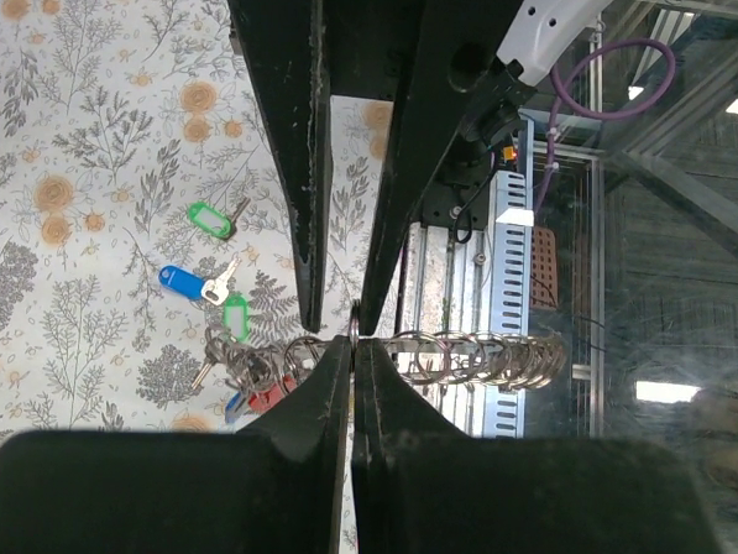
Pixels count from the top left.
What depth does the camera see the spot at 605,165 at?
Around 114 centimetres

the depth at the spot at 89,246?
Around 48 centimetres

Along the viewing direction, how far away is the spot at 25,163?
Around 50 centimetres

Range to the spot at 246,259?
Around 49 centimetres

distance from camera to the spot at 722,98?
Around 86 centimetres

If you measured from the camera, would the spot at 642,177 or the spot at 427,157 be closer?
The spot at 427,157

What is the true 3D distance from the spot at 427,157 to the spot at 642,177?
Around 109 centimetres

